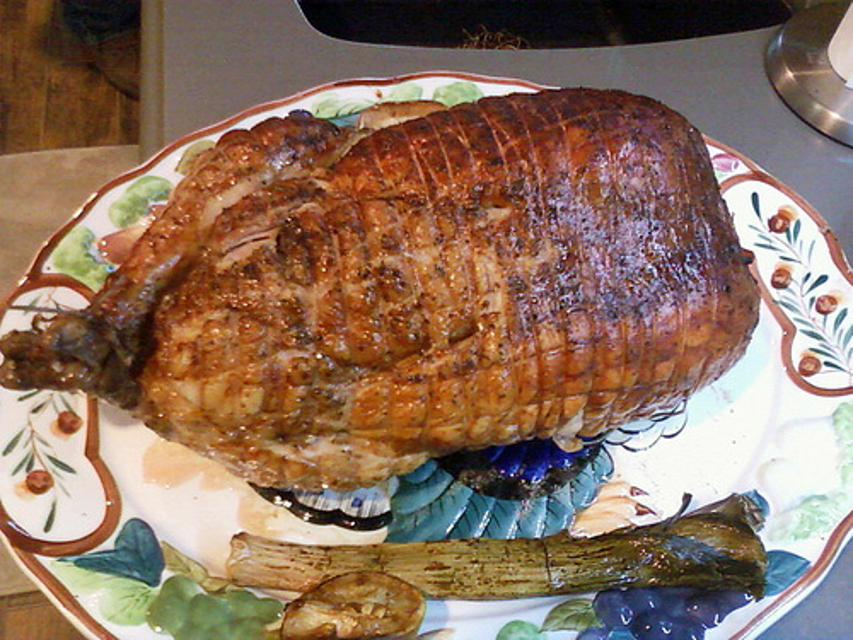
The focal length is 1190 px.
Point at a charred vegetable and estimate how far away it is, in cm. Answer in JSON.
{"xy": [533, 562], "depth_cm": 58.3}
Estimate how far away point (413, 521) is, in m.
0.612
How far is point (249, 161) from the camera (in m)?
0.566
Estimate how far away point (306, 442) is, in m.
0.555
